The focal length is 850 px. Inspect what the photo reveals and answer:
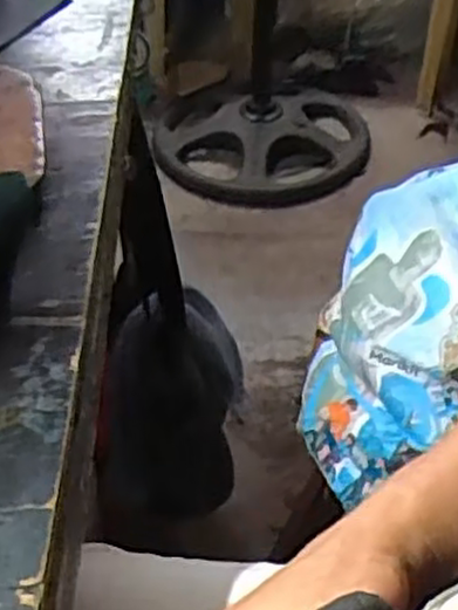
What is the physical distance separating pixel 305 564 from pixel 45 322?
0.225 meters

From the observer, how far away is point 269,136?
1871 millimetres

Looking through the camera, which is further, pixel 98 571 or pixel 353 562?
pixel 98 571

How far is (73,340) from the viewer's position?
0.456 m

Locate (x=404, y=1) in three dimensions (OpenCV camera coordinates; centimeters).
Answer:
(37.9, -66.0, 201.6)

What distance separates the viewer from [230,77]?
2.044 metres

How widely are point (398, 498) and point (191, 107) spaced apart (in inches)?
67.69

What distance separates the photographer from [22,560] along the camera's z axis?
35.0cm

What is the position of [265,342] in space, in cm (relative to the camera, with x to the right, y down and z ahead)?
(6.2, 6.8, 151.5)

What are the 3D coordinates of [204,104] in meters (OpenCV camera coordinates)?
(-0.059, -0.443, 1.971)

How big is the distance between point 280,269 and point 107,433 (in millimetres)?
709

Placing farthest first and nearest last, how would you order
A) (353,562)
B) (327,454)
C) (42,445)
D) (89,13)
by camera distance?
1. (89,13)
2. (327,454)
3. (42,445)
4. (353,562)

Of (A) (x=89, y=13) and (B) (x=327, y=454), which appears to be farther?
(A) (x=89, y=13)

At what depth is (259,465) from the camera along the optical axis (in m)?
1.297

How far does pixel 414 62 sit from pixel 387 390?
165.3cm

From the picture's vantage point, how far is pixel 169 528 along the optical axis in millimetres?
1074

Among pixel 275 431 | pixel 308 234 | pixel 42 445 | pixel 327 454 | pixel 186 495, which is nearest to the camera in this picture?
pixel 42 445

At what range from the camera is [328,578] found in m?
0.295

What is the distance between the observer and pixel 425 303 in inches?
22.96

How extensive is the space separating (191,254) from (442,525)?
1389 mm

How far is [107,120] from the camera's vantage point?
2.068ft

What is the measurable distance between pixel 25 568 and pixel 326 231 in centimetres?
140.9
